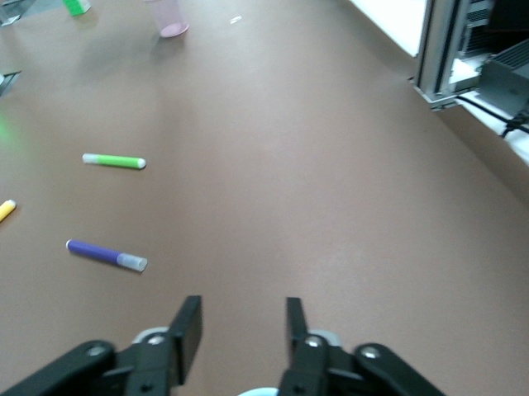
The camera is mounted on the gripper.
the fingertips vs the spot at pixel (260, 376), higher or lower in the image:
higher
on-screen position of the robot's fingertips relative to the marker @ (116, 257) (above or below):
below
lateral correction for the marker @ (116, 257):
left
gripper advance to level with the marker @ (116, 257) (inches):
9
